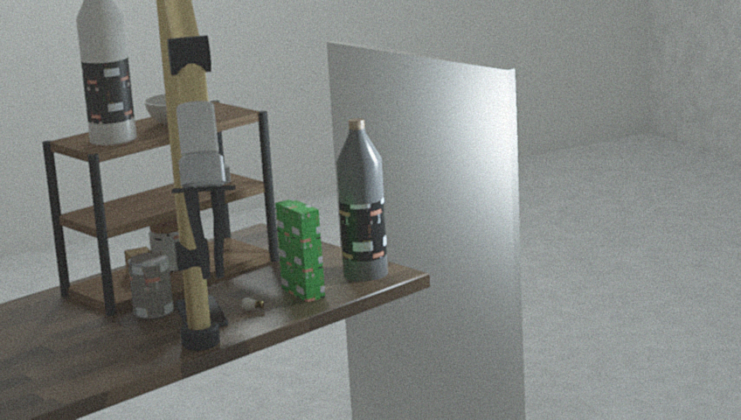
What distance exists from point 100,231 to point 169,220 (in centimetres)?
16.0

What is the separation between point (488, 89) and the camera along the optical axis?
3.13 m

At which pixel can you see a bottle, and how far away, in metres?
(361, 206), 2.975 metres

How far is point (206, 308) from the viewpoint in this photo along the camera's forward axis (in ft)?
8.93

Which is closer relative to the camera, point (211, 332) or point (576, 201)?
point (211, 332)

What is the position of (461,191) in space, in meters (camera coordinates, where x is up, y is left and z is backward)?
(0.039, -0.191, -3.256)

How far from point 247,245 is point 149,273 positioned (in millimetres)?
397

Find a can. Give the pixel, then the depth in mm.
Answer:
(150, 285), 2860 mm

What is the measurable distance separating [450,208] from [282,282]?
47.6cm

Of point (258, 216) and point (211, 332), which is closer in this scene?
point (211, 332)

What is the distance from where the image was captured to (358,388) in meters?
3.69

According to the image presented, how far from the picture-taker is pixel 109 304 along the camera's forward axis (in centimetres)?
290.8

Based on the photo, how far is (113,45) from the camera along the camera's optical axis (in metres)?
2.85

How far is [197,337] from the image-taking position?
2.71 m

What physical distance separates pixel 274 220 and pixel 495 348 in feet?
1.81

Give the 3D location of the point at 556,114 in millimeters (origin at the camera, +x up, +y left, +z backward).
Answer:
(417, -809, -6785)

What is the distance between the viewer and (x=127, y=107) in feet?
9.50

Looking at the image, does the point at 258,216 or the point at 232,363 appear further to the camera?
the point at 258,216

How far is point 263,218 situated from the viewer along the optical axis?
611.9 cm
